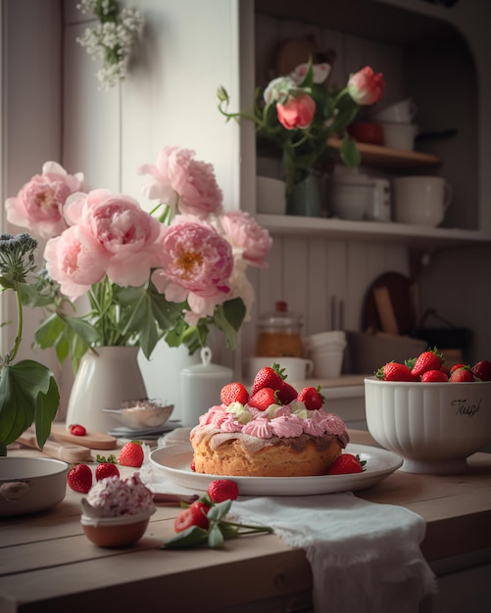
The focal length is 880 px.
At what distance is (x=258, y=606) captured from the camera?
34.3 inches

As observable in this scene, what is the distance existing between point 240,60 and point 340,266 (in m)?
0.76

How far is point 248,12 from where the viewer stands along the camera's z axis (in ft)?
6.70

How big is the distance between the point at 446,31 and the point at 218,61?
95cm

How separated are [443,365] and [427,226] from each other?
49.7 inches

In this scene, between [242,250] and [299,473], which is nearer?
[299,473]

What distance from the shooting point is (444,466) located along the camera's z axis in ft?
4.17

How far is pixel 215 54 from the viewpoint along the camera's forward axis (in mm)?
2070

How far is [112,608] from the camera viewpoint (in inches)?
29.4

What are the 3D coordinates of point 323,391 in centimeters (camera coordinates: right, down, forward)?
(19, 20, 213)

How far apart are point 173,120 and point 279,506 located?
4.41ft

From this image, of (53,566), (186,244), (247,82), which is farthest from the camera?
(247,82)

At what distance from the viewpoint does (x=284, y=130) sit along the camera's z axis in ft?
7.20

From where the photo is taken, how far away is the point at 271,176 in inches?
92.6

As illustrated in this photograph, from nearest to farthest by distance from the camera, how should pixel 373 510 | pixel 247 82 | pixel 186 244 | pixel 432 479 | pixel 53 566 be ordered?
pixel 53 566, pixel 373 510, pixel 432 479, pixel 186 244, pixel 247 82

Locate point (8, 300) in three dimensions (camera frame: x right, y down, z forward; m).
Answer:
(-0.57, -0.02, 2.14)

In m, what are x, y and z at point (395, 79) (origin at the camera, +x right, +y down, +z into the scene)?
(0.48, -0.72, 2.81)

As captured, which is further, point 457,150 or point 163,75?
point 457,150

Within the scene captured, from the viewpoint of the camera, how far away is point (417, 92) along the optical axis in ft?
9.23

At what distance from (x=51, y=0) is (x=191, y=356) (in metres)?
1.02

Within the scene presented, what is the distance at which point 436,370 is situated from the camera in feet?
4.09

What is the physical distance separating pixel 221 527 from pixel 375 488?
32 centimetres

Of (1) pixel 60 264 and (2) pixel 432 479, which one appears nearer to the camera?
(2) pixel 432 479
